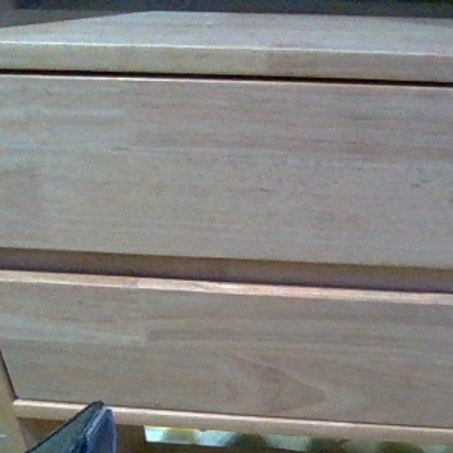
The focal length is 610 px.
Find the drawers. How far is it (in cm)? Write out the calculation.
Location: (331, 174)
Opposite edges: (333, 262), (340, 86)
Size in pixels = √((340 - 333)² + (262 - 86)²) = 176 px
True size ≈ 12.6 cm
Distance = focal length · true size / size in pixels = 610 · 12.6 / 176 = 43.7 cm
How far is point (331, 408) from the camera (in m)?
0.53
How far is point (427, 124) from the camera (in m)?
0.39
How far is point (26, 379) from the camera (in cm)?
54.1
